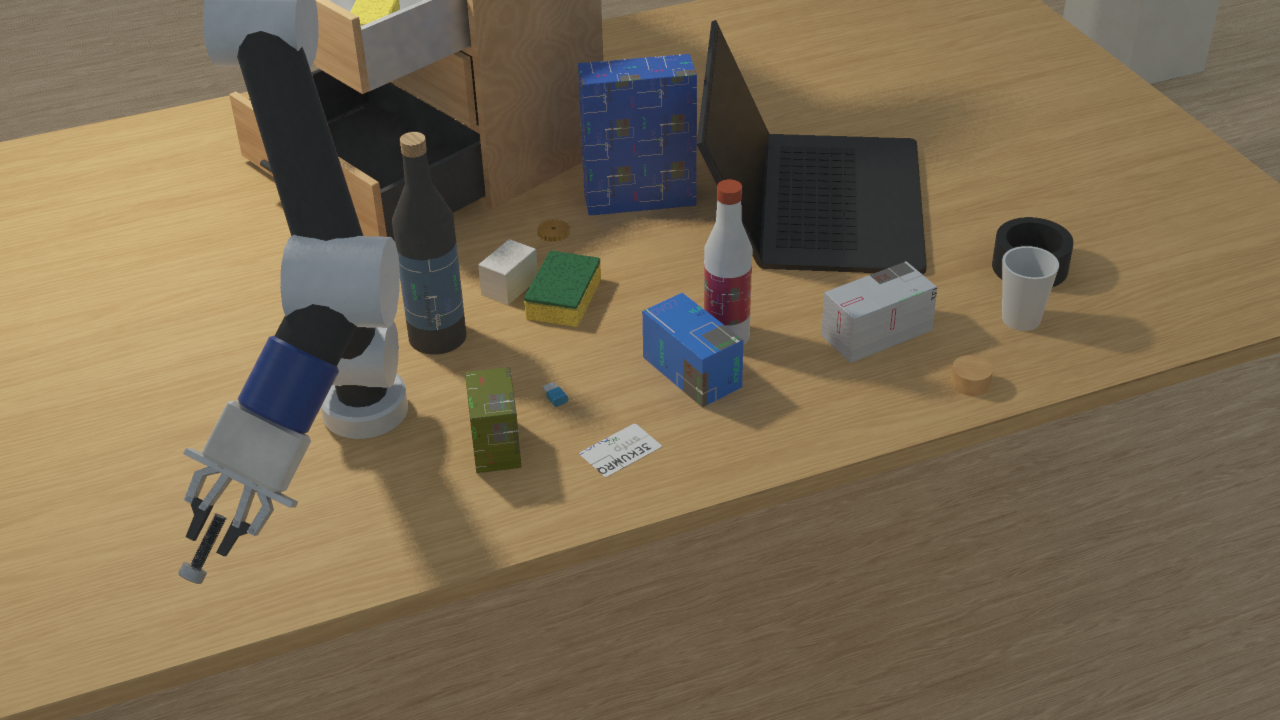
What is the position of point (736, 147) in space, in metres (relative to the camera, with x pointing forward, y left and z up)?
(2.238, -0.135, 0.297)

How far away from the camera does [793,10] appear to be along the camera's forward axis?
278.7 centimetres

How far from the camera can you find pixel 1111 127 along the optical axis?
246.8 cm

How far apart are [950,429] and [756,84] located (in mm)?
860

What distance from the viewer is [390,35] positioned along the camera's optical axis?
207.1cm

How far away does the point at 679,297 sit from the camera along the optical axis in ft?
6.652

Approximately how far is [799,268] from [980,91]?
0.577 m

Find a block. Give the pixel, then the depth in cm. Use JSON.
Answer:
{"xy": [508, 271], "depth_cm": 212.1}

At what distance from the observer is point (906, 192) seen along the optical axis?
7.608ft

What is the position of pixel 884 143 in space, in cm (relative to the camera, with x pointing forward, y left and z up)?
(242.3, -37.0, 32.7)

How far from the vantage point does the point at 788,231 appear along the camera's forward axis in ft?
7.377

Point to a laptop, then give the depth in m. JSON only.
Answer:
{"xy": [810, 183], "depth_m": 2.340}

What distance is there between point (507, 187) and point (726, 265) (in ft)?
1.567

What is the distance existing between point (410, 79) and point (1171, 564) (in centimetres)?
156.2

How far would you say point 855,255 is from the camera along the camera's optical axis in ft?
7.222

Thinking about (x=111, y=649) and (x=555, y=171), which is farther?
(x=555, y=171)

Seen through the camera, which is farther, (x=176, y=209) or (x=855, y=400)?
(x=176, y=209)

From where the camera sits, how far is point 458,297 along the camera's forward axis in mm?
2042

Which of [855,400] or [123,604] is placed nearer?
[123,604]
